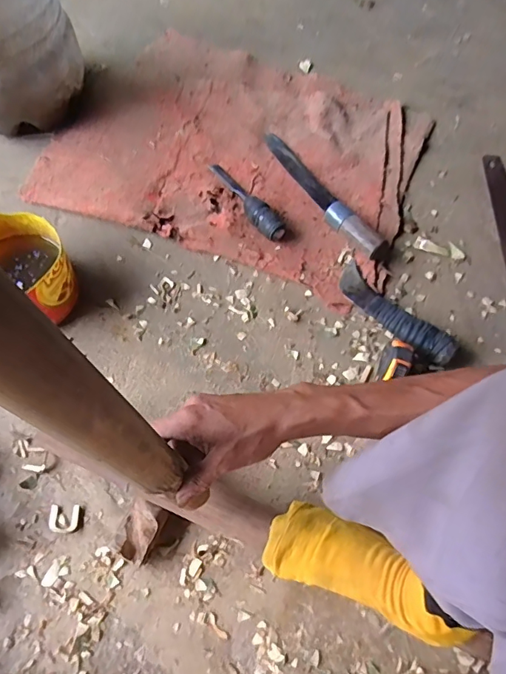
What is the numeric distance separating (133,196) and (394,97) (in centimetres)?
50.7

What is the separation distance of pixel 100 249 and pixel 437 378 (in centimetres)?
56.0

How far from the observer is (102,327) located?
0.682 meters

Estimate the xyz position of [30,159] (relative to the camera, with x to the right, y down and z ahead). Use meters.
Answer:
(-0.374, -0.297, 0.806)

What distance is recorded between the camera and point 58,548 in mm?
556

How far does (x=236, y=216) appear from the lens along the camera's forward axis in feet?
2.510

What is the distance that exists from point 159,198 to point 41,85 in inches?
9.60

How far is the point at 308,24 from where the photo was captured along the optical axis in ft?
3.216

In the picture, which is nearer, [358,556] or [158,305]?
[358,556]

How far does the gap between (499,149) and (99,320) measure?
0.727m

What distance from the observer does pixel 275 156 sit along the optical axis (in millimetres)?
821

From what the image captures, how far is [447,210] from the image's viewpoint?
2.610 feet

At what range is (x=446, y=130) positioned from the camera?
863 mm

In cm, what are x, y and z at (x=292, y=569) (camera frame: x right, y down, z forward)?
(4.0, 23.9, 48.4)

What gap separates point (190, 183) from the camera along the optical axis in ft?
2.596

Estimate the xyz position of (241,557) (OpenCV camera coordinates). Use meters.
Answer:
(-0.014, 0.266, 0.565)

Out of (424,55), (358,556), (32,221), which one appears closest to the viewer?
(358,556)

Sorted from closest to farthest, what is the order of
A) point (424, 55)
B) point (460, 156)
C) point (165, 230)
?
point (165, 230) → point (460, 156) → point (424, 55)

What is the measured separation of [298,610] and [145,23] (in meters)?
1.095

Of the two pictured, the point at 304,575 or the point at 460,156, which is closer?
the point at 304,575

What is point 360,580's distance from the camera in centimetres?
46.6

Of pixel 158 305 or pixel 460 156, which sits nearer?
pixel 158 305

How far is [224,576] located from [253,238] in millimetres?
474
